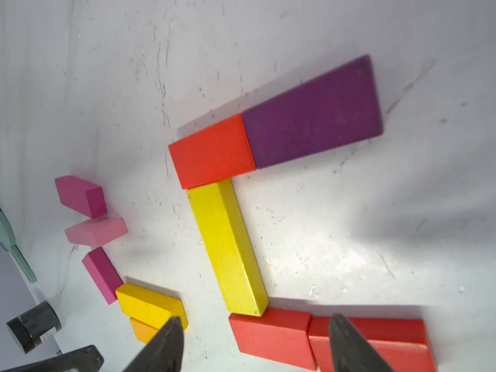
Checking alignment with the dark purple block at column 311, row 116: does the arm go left or right? Answer in a sentence.
To bring the tool in line with the dark purple block at column 311, row 116, nudge it right.

Are my fingertips within 50 millimetres of the red block at column 211, row 150?
no

What's the camera depth reading for the dark purple block at column 311, row 116? (in mm) Roughly is fine. Answer in a sentence.
Seen from the camera, the dark purple block at column 311, row 116 lies at a depth of 100 millimetres.

in the cam frame, jaws up or down toward the dark purple block at column 311, row 116
Answer in a sentence.
To be aimed dead at the dark purple block at column 311, row 116, I should move in my camera view up.

